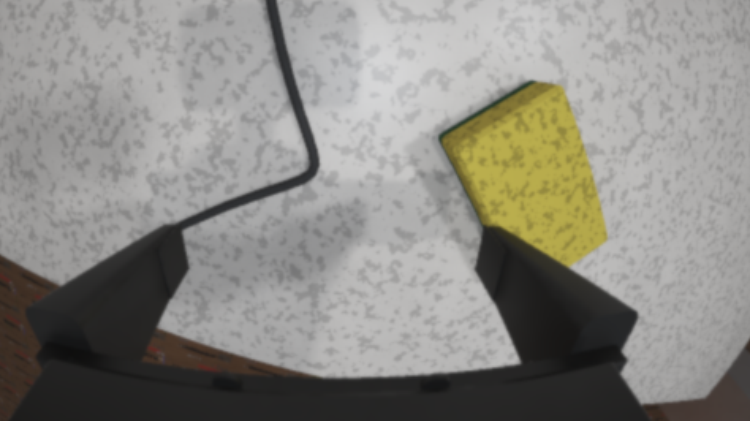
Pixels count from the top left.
Pick whichever of the spot at (x=391, y=361) and the sponge at (x=530, y=171) is closer to the fingertips.
Answer: the sponge at (x=530, y=171)
quick check: the spot at (x=242, y=121) left or right of the tool tip
Answer: left
How much more forward travel do the fingers need to be level with the spot at (x=242, y=121)? Round it. Don't use digits.
Answer: six centimetres
vertical offset of the spot at (x=242, y=121) from the tool axis in the end effector's frame? Round it. Don't use digits.
Answer: three centimetres up
